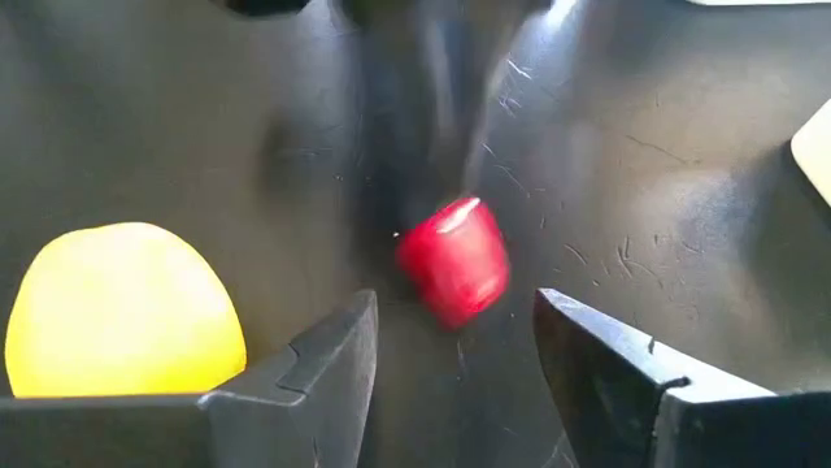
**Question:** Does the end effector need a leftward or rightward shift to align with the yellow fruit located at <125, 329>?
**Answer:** Left

